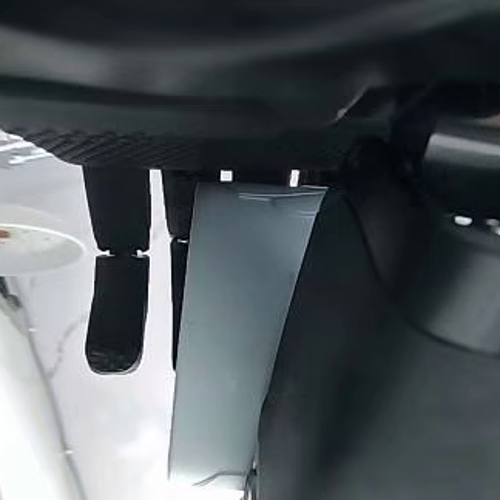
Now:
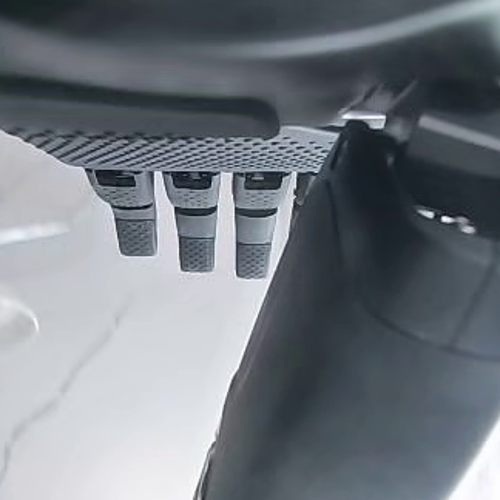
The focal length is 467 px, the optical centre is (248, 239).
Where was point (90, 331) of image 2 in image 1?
hidden
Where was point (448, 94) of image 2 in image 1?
on the gripper
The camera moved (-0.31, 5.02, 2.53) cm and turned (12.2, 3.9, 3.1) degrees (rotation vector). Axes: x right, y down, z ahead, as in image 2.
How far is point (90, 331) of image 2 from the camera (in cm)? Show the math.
Match in image 1: hidden, so can't triangulate
Depth ≈ 80.4 cm
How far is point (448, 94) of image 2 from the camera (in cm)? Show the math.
Match in image 1: it moves with the camera, so can't triangulate
Depth ≈ 6.1 cm
